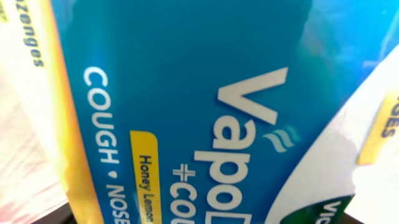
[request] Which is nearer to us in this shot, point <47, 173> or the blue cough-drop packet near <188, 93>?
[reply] blue cough-drop packet near <188, 93>
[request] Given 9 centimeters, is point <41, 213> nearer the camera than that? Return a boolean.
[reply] false
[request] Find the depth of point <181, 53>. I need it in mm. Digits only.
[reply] 39
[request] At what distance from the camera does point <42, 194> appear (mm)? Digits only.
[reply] 155
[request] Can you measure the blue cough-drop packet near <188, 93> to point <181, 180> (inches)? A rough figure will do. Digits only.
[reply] 1
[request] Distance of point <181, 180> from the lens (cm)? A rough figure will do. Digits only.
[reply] 5
